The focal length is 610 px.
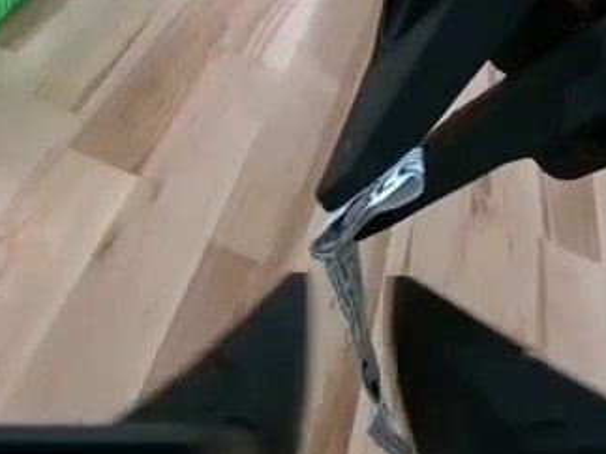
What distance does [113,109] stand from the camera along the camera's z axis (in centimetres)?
31.8

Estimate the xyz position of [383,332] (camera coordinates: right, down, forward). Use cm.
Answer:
(3.8, 5.0, 29.3)

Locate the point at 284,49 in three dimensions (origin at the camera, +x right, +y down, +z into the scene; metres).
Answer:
(-0.012, -0.115, 0.392)

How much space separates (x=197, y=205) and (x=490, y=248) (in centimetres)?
16.8

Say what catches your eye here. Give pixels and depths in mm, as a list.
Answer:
- silvery flat sachet [353,299]: 97 mm

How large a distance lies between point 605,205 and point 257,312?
37.9cm

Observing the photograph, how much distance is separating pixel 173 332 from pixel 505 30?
0.658 feet

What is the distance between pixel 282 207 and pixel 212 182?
0.125 feet

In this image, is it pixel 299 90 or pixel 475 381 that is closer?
pixel 475 381

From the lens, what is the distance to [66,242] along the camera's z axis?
26.7 cm

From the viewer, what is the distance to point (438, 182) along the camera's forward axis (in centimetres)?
9.2

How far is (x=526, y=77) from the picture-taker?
0.321 ft

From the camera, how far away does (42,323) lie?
0.244 m

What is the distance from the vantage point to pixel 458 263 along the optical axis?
13.16 inches

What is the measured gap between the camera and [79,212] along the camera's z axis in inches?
10.93

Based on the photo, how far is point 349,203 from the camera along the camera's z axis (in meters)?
0.091

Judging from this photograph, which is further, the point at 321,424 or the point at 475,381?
the point at 321,424

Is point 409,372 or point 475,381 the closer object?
point 475,381
